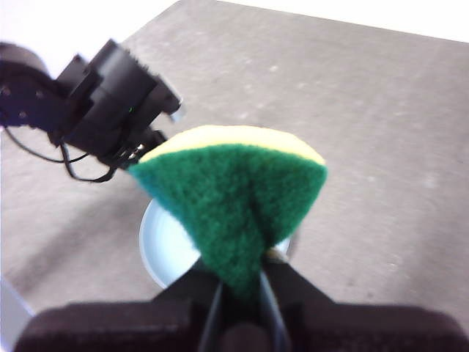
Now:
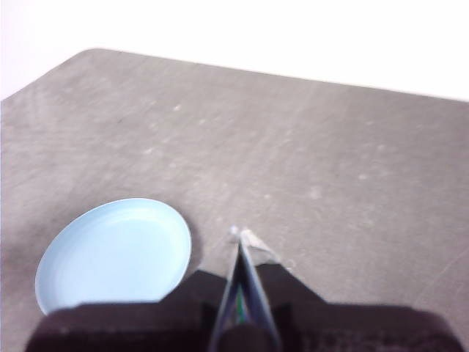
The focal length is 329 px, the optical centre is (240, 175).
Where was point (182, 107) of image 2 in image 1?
[280, 67]
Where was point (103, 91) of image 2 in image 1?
[199, 46]
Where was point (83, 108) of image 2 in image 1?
[180, 64]
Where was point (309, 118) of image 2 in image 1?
[430, 87]
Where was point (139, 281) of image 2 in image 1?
hidden
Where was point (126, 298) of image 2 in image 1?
hidden
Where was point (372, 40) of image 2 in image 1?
out of view
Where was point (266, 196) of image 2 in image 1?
[370, 179]
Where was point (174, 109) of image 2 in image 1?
[271, 69]
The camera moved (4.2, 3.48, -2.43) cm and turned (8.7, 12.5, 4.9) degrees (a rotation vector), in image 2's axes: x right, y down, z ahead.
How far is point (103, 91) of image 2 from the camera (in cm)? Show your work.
Match in image 1: (199, 46)
Lens distortion: small
Without the rotation = (199, 46) rotated by (-8.7, -12.5, -4.9) degrees = (117, 103)
Shift in x = 117 - 103 = 14 px
Pixels from centre = 117 - 240 = -123 px
Depth = (focal length * move right - pixels from centre * move ahead) / shift = (329 * 4.2 - (-123) * (-2.43)) / 14 = (1381.8 - 298.89) / 14 = 1082.91 / 14 = 77.4 cm
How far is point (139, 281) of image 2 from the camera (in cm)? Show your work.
Match in image 1: hidden, so can't triangulate
Estimated depth ~ 43.2 cm
